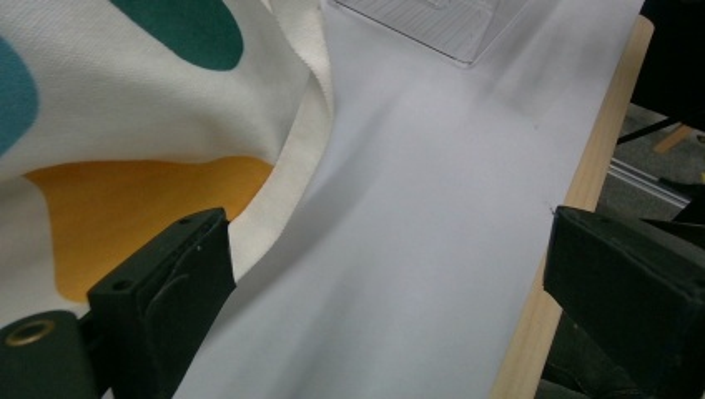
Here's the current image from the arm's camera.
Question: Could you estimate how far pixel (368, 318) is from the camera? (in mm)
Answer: 174

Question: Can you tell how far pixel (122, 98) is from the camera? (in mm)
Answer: 126

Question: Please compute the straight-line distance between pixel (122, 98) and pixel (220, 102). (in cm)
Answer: 3.5

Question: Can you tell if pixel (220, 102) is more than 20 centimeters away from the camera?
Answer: No.

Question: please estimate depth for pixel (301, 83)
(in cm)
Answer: 20.1

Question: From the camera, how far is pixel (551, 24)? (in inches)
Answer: 14.1

